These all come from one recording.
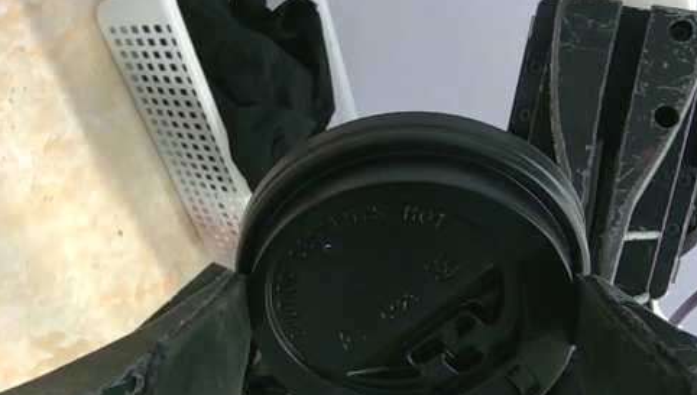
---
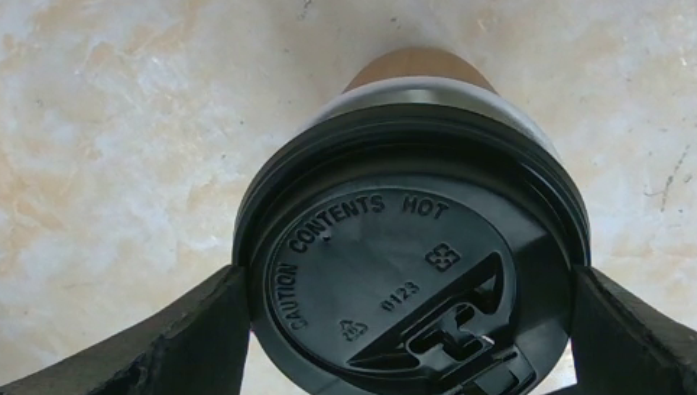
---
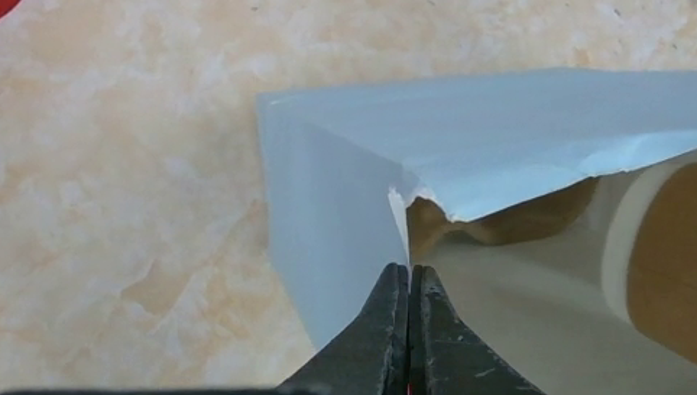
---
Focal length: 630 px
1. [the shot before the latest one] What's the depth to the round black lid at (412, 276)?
5.6 inches, roughly.
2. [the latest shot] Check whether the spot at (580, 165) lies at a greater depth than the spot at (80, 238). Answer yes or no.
no
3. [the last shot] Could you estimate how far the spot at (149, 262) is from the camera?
The depth is 15.8 inches.
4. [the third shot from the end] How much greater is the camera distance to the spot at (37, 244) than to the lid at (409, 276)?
13.4 inches more distance.
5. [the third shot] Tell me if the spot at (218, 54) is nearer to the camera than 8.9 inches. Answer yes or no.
no
